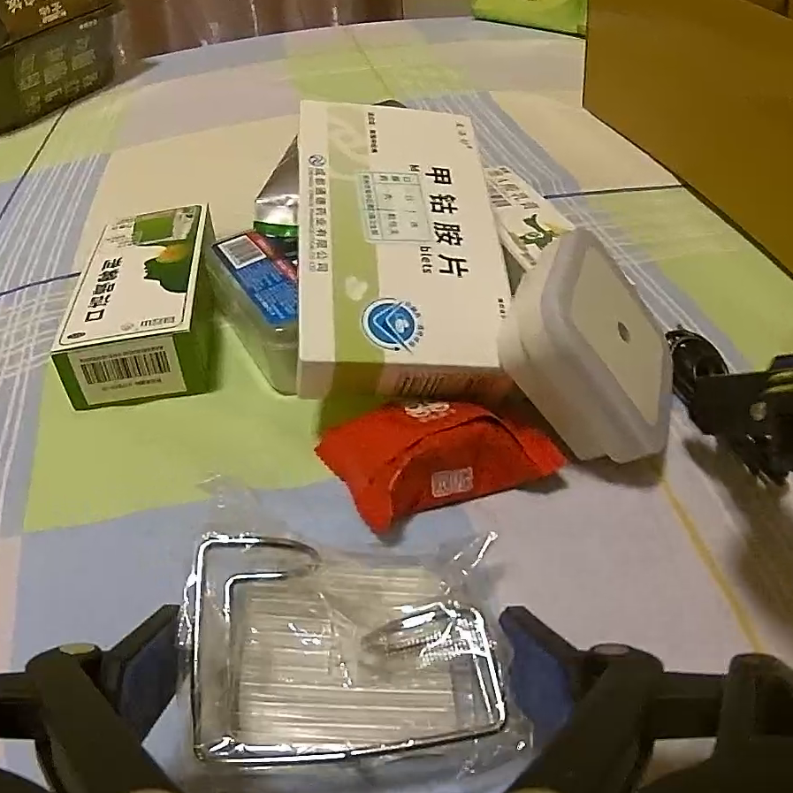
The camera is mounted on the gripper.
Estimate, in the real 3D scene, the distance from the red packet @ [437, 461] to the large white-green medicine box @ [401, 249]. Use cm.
7.2 centimetres

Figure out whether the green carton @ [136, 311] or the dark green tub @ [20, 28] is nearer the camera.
The green carton

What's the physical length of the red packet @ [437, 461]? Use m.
0.061 metres

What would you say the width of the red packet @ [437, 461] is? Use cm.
3.2 centimetres

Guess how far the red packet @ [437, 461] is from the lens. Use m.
0.196 metres

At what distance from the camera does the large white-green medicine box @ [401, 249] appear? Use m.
0.209 metres

